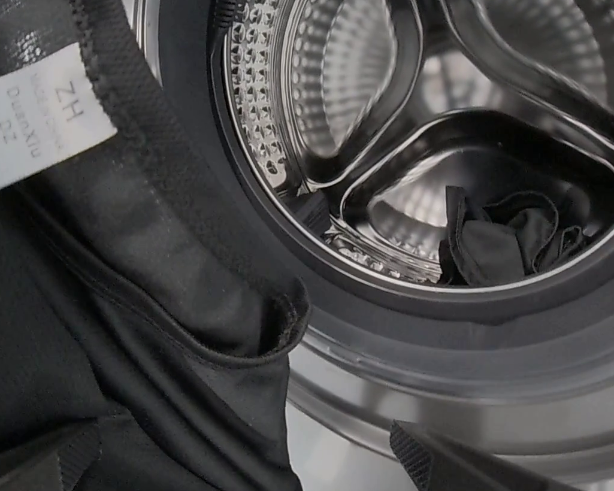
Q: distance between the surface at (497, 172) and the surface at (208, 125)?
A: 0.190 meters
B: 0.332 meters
B

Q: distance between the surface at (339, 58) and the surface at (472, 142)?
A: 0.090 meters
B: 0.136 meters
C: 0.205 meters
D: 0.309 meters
C

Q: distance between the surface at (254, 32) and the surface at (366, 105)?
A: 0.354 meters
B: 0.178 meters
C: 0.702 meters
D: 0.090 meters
B

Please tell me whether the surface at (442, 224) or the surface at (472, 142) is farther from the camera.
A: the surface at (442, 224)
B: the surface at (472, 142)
A

